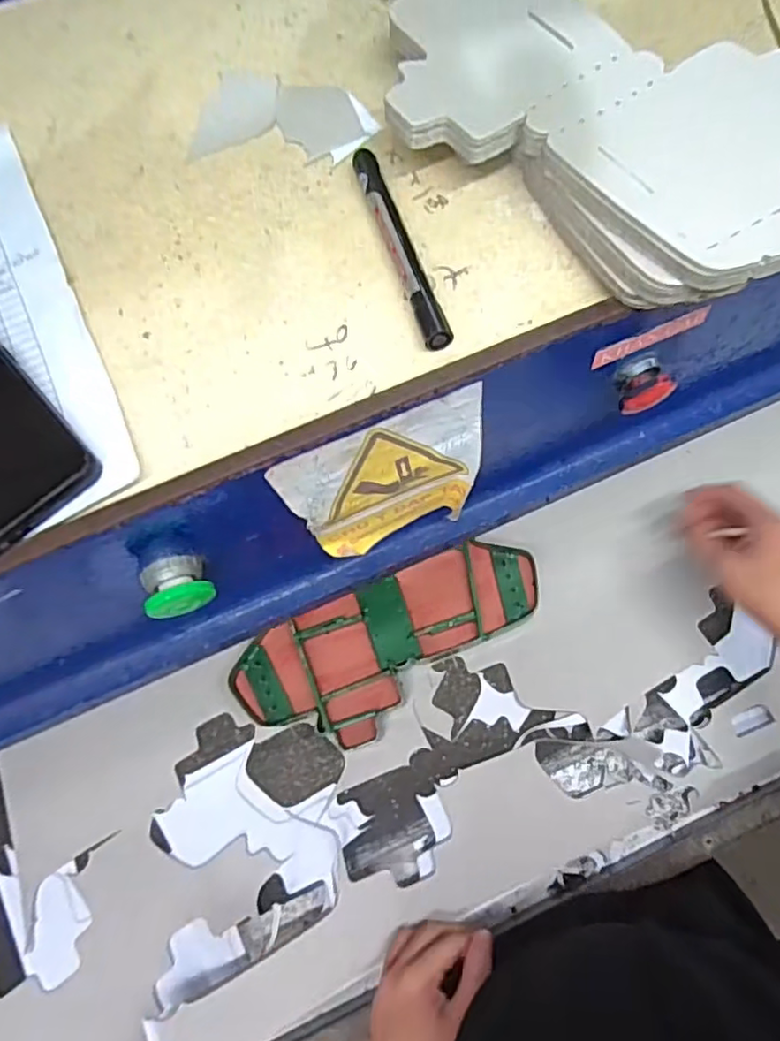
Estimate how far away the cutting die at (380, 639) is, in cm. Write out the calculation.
Opposite edges: (247, 713), (537, 581)
Real span across the line of sight ≈ 30.7 cm
Span in pixels = √((537 - 247)² + (713 - 581)²) = 319 px
Focal length ≈ 610 px
Distance = focal length · real span / span in pixels = 610 · 30.7 / 319 = 58.7 cm
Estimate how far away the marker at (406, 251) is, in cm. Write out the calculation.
Opposite edges: (360, 148), (443, 348)
Real span across the line of sight ≈ 12.7 cm
Span in pixels = √((443 - 360)² + (348 - 148)²) = 217 px
Distance = focal length · real span / span in pixels = 610 · 12.7 / 217 = 35.7 cm
